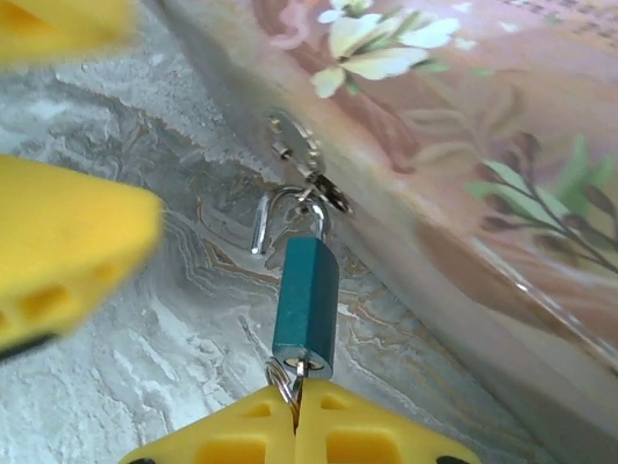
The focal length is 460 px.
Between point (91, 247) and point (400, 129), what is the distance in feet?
0.22

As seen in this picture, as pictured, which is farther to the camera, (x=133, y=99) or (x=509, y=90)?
(x=133, y=99)

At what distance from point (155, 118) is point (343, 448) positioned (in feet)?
0.74

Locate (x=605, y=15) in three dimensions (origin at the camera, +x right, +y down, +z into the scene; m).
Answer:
(0.055, -0.040, 0.086)

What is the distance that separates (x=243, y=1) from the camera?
124 millimetres

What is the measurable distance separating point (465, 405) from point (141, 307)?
130mm

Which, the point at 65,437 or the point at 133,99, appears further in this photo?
the point at 133,99

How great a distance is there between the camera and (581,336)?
6.1cm

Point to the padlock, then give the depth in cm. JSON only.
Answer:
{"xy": [304, 304], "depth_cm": 9.0}

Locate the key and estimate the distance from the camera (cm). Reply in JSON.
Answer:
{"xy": [290, 377], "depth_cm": 8.8}

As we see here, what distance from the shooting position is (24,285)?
0.286 ft

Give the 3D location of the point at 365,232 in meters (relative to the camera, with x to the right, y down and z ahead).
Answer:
(0.015, 0.000, 0.119)

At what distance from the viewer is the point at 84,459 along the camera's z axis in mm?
161

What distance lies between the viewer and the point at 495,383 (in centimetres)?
12.1

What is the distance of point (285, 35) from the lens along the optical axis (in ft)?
0.36

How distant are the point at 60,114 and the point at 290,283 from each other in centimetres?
25.9

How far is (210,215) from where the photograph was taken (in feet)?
0.67

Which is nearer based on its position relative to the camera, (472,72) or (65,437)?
(472,72)

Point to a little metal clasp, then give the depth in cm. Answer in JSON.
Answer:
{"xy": [300, 155], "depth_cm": 11.2}

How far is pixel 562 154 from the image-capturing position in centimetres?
7.4
